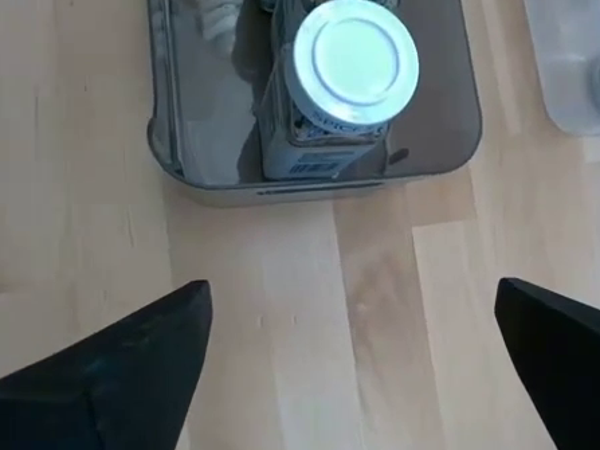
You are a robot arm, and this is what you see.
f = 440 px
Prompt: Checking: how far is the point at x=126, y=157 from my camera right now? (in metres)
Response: The point at x=126, y=157 sits about 0.241 metres away.

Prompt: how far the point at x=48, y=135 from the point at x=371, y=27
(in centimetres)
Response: 18.1 centimetres

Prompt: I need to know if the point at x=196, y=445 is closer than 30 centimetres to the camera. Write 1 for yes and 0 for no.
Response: 1

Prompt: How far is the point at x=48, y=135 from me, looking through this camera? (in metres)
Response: It's 0.235 metres away.

